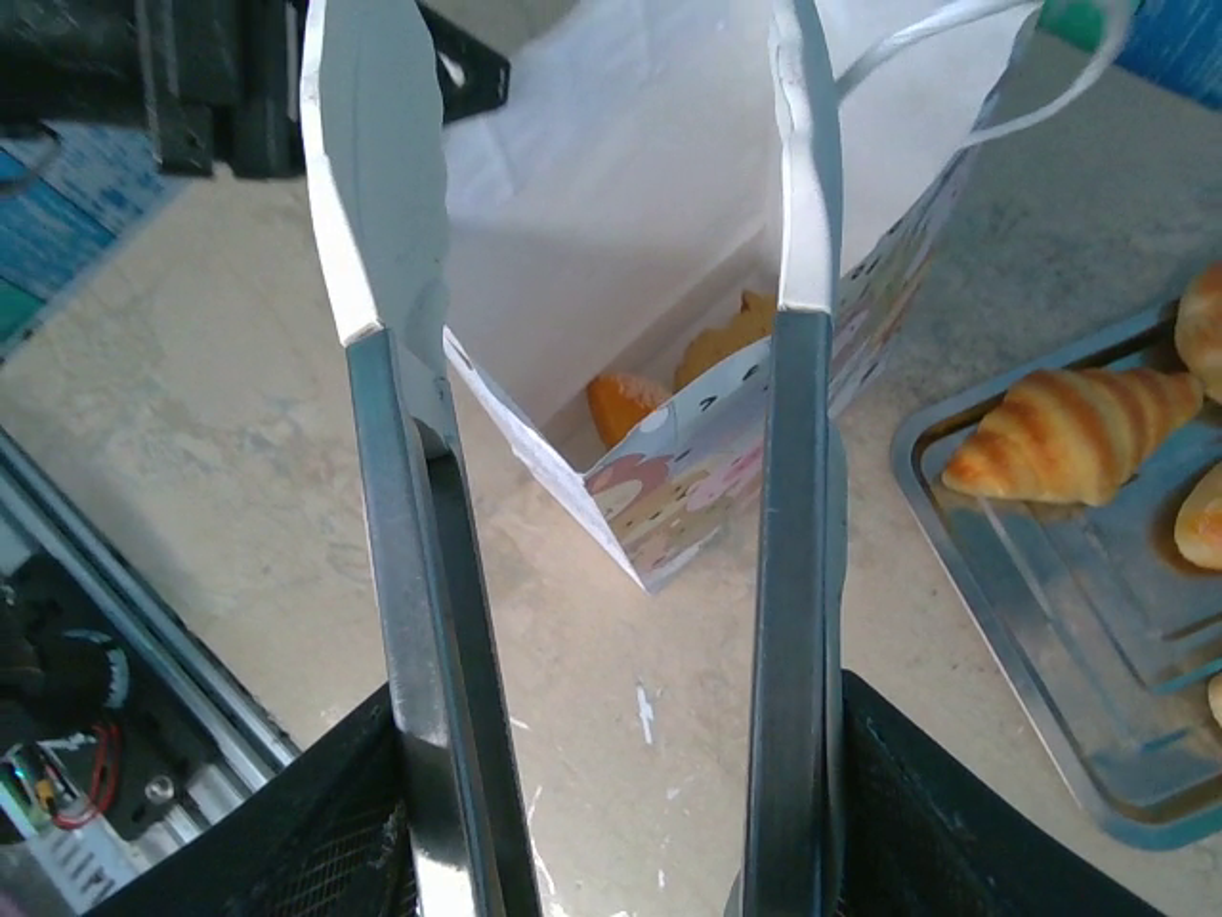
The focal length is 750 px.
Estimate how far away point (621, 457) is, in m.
0.214
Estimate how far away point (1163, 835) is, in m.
0.382
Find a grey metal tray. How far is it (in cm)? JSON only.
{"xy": [1100, 629], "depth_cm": 41.8}
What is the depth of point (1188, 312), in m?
0.440
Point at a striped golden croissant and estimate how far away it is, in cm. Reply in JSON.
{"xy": [1066, 434], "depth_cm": 40.6}
